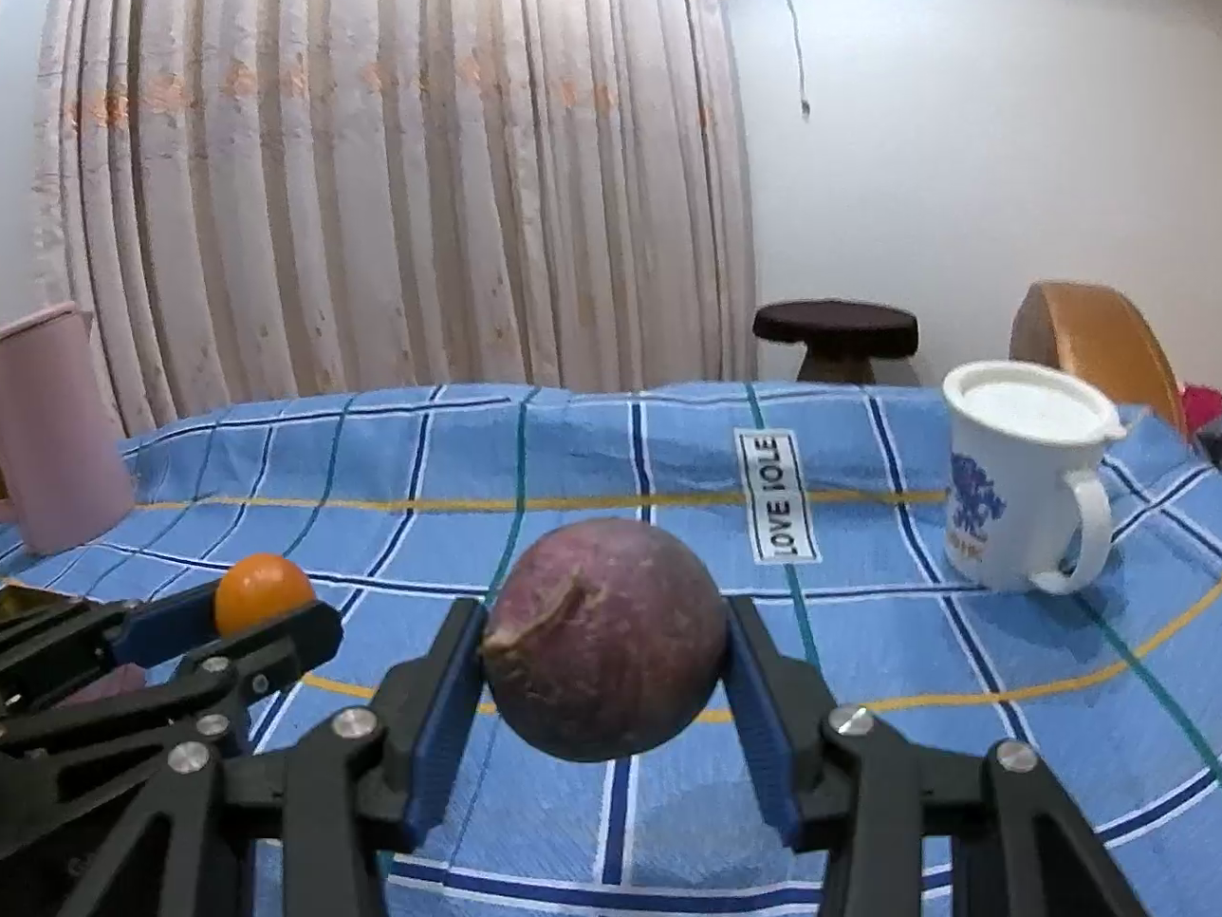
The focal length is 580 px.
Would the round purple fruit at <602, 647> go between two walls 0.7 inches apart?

No

